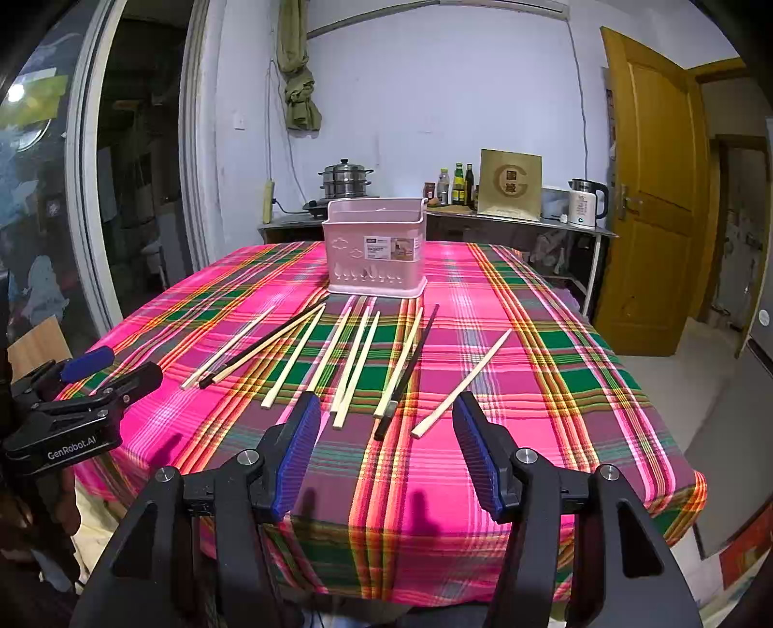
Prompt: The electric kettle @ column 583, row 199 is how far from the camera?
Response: 105.2 centimeters

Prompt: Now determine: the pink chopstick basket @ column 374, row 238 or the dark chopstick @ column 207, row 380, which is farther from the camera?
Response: The pink chopstick basket

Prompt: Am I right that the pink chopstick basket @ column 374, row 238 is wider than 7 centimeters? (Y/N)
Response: Y

